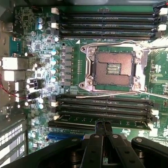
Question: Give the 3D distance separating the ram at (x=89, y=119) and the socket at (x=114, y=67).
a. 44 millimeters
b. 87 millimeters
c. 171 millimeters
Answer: b

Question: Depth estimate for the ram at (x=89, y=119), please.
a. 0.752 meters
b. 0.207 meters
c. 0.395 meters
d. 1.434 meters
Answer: b

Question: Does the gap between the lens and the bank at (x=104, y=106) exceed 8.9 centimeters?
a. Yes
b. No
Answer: a

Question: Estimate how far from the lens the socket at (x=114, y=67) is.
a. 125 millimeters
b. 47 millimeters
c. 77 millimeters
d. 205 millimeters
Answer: d

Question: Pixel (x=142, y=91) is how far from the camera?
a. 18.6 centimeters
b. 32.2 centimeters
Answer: a

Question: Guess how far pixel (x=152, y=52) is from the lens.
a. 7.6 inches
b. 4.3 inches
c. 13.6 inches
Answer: a

